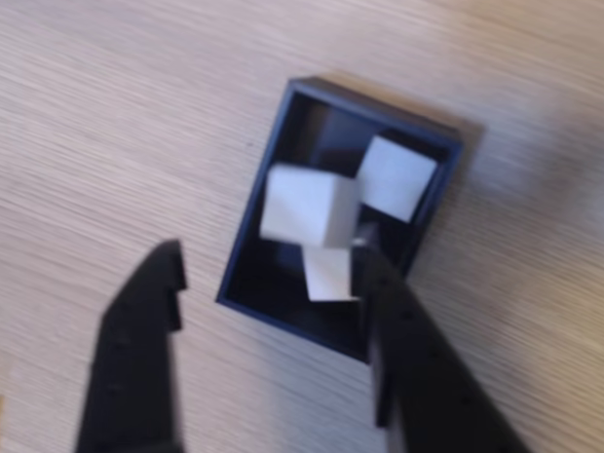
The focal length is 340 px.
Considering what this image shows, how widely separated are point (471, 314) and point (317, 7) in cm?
18.2

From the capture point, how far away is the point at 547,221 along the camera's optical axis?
174mm

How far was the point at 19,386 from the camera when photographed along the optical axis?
0.230m

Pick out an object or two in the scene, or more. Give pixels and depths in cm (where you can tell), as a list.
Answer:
- box (436, 200)
- white block (301, 207)
- bare worktop (109, 119): 20.8 cm

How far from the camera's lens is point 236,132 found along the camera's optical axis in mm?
195

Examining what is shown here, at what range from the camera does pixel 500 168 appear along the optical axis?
0.575 feet

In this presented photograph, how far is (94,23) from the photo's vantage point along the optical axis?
0.203m

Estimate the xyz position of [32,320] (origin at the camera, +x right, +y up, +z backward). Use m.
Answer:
(-0.179, -0.063, -0.223)

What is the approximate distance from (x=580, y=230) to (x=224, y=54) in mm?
210

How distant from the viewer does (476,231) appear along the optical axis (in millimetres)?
179

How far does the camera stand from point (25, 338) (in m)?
0.225

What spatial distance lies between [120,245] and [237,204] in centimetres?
8.0

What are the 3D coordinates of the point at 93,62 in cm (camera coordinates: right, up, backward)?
(-12.7, 10.0, -20.6)

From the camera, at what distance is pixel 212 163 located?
0.198 meters

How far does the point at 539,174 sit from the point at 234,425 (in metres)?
0.223
